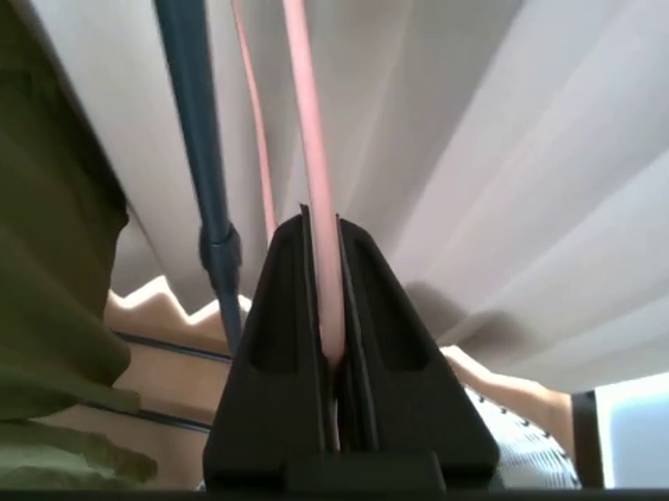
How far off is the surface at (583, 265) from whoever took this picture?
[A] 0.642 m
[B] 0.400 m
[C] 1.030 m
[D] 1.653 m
A
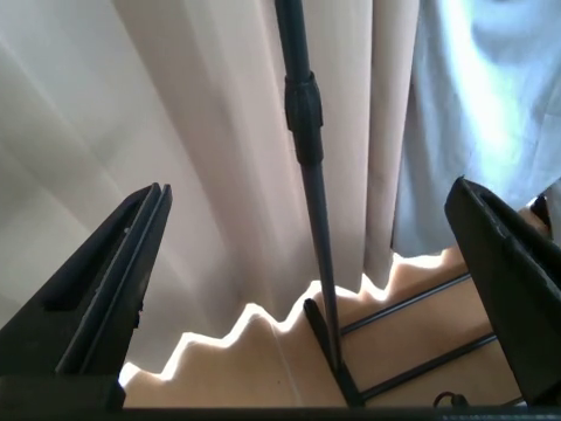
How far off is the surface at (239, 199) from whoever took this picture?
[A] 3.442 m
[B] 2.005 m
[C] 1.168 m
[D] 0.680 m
D
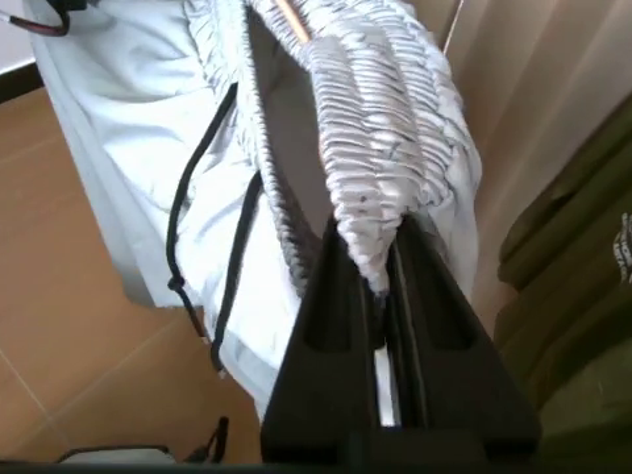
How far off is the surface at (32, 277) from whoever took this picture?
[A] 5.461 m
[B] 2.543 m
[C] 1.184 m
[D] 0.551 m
C
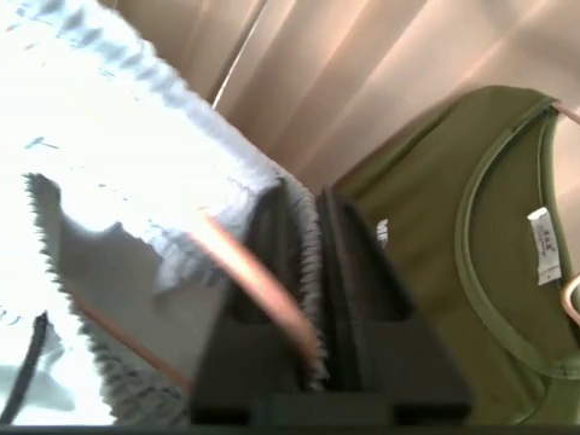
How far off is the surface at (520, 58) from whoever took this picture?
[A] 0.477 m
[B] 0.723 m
A
